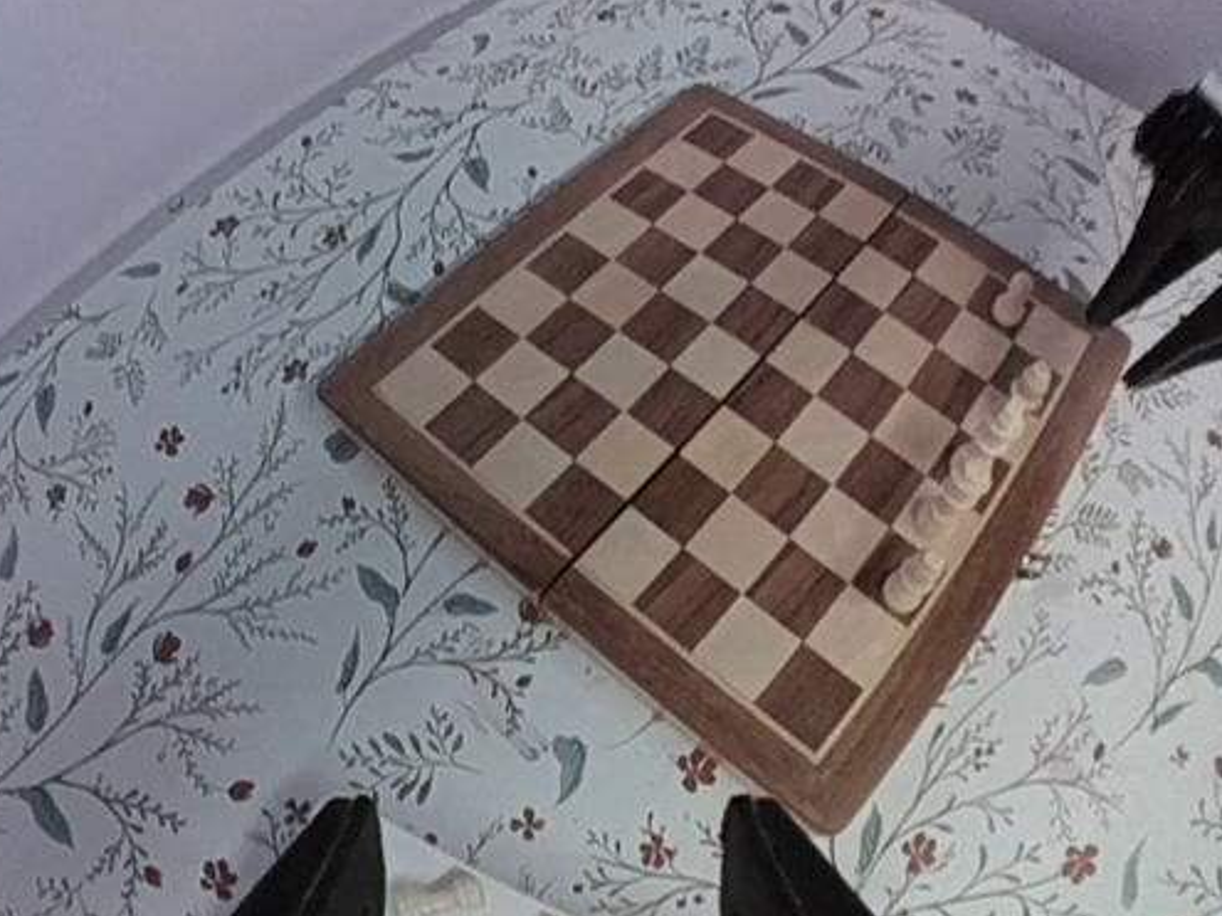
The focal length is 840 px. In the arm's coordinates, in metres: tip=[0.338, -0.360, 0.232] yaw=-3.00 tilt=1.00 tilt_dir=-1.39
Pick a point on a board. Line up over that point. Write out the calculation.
Board: at (685, 398)
Going straight down, the gripper lands at: (590, 864)
Gap right in the image ≈ 0.045 m
Gap up in the image ≈ 0.187 m
Image right, in the arm's axes = (cos(yaw), sin(yaw)) = (cos(-3.00), sin(-3.00)) = (-0.990, -0.141)
Image up, in the arm's axes = (-sin(yaw), cos(yaw)) = (0.141, -0.990)
Move = gap right × image right + gap up × image up = 0.045 × (-0.990, -0.141) + 0.187 × (0.141, -0.990) = (-0.018, -0.191) m
Target = tip + move = (0.338, -0.360) + (-0.018, -0.191) = (0.320, -0.551) m
Length of the move = √((-0.018)² + (-0.191)²) = 0.192 m
Lined up before moving (within 0.02 m)? 0.192 ≥ 0.02, so no
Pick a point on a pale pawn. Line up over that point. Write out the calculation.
Pale pawn: at (1013, 299)
Going straight down, the gripper lands at: (590, 864)
Gap right in the image ≈ 0.211 m
Gap up in the image ≈ 0.229 m
Image right, in the arm's axes = (cos(yaw), sin(yaw)) = (cos(-3.00), sin(-3.00)) = (-0.990, -0.141)
Image up, in the arm's axes = (-sin(yaw), cos(yaw)) = (0.141, -0.990)
Move = gap right × image right + gap up × image up = 0.211 × (-0.990, -0.141) + 0.229 × (0.141, -0.990) = (-0.177, -0.256) m
Target = tip + move = (0.338, -0.360) + (-0.177, -0.256) = (0.161, -0.616) m
Length of the move = √((-0.177)² + (-0.256)²) = 0.311 m
Lined up before moving (within 0.02 m)? 0.311 ≥ 0.02, so no
